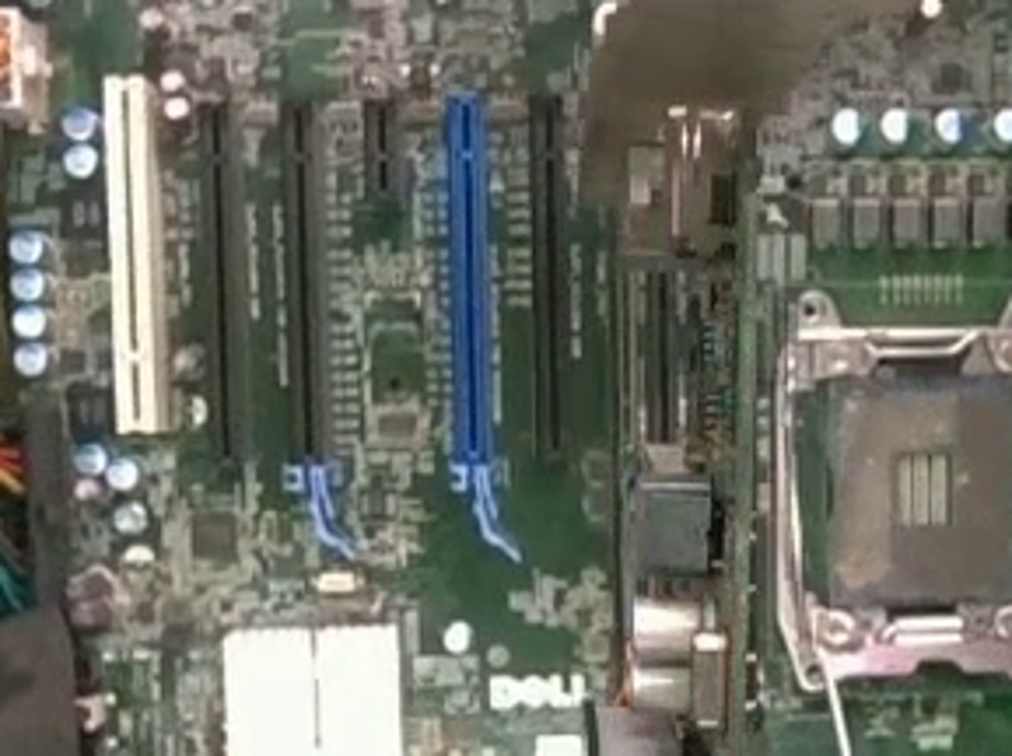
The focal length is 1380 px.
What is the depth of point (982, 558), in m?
0.36
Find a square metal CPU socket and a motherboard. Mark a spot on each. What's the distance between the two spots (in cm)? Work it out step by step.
Square metal CPU socket: at (926, 449), depth ≈ 35.6 cm
Motherboard: at (334, 323), depth ≈ 34.9 cm
Gap across the image ≈ 15.5 cm
Depth gap = 35.6 - 34.9 = 0.7 cm
Total distance = √(gap across the image² + depth gap²) = √(15.5² + 0.7²) = 15.5 cm
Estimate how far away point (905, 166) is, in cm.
35.2
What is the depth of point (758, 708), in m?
0.35
